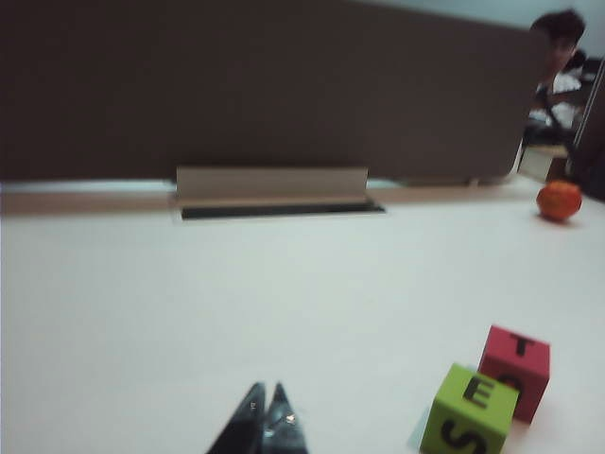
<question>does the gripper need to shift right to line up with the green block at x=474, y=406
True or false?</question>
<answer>True</answer>
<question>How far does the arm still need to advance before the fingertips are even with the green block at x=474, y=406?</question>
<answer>Around 14.3 cm forward.</answer>
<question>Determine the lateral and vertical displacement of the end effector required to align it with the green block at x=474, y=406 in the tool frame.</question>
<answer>It's 12.4 cm right and 17.9 cm down in the gripper's frame.</answer>
